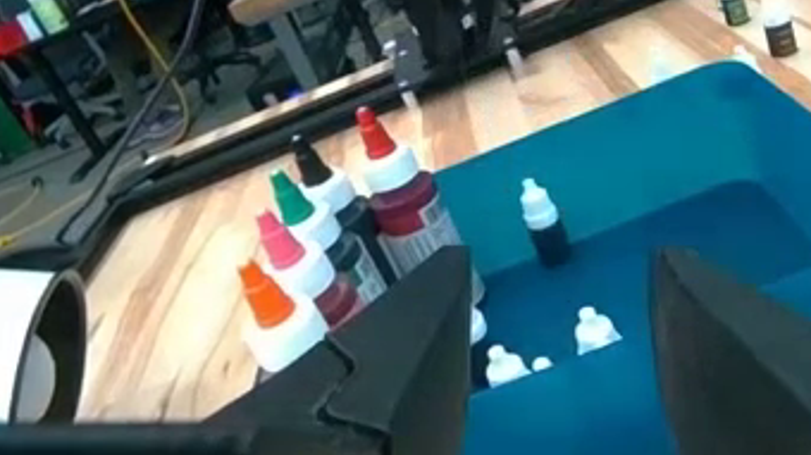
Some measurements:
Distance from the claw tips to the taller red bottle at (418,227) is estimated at 0.257 m.
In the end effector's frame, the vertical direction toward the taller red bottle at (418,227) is down.
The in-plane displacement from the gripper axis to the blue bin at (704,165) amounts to 0.105 m right and 0.099 m down.
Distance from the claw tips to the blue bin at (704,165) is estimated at 0.335 m.
